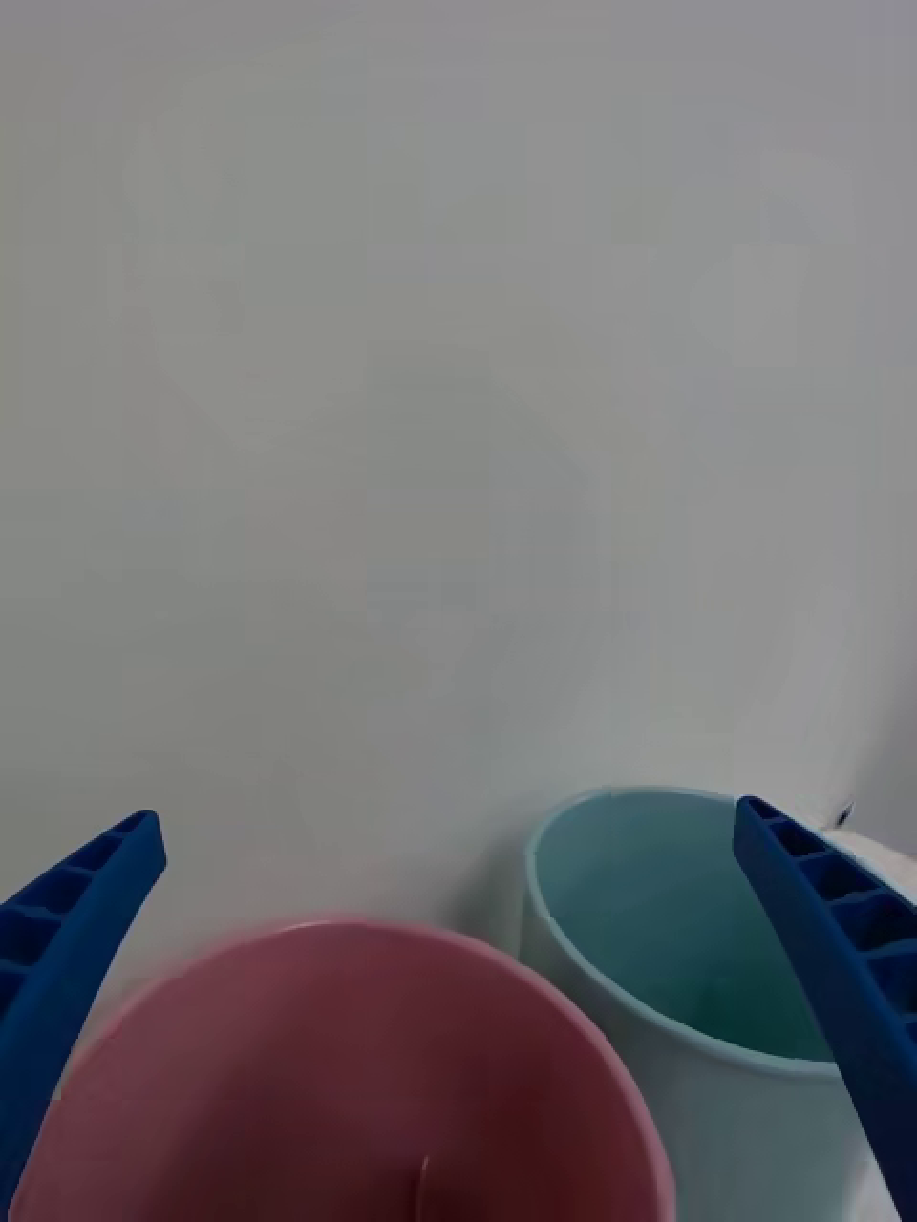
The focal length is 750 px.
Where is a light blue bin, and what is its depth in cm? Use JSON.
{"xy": [669, 917], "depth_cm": 40.4}
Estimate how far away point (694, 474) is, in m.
0.367
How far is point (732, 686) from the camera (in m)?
0.490
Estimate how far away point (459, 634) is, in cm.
29.6
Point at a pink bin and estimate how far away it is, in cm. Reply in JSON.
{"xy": [346, 1070], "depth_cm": 27.6}
